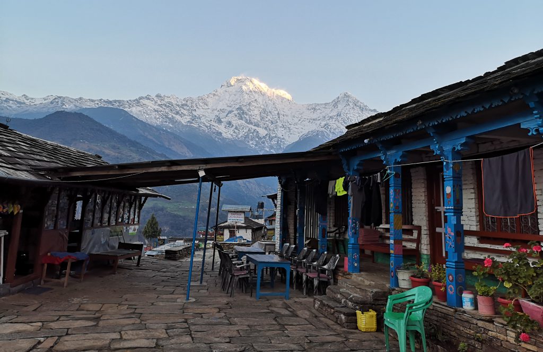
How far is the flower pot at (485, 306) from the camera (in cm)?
421.9
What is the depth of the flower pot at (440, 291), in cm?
505.9
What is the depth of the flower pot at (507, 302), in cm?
392.8
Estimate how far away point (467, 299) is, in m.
4.484
